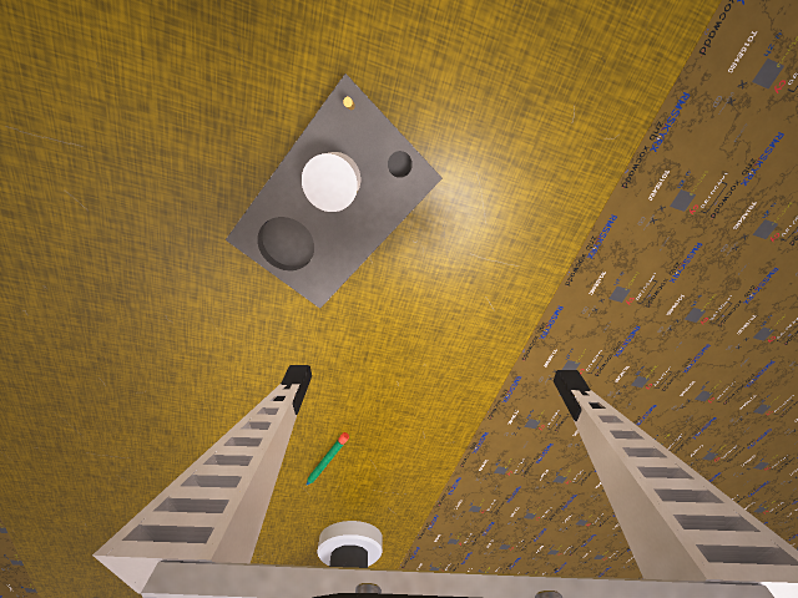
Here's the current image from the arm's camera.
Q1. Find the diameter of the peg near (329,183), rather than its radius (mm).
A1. 32

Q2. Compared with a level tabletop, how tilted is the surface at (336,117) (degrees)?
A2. 0

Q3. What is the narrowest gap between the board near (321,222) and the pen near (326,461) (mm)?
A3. 165

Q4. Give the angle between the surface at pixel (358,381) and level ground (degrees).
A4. 0

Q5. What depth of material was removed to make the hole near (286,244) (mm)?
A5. 10

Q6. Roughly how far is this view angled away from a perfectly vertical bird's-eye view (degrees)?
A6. 27

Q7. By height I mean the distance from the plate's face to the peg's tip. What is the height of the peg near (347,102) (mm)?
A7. 18

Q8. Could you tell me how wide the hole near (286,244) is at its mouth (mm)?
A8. 41

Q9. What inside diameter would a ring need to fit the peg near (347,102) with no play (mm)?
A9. 5

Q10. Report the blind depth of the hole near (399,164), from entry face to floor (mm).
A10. 13

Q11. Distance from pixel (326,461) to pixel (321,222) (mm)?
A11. 277

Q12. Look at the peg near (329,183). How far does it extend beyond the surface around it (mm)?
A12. 32

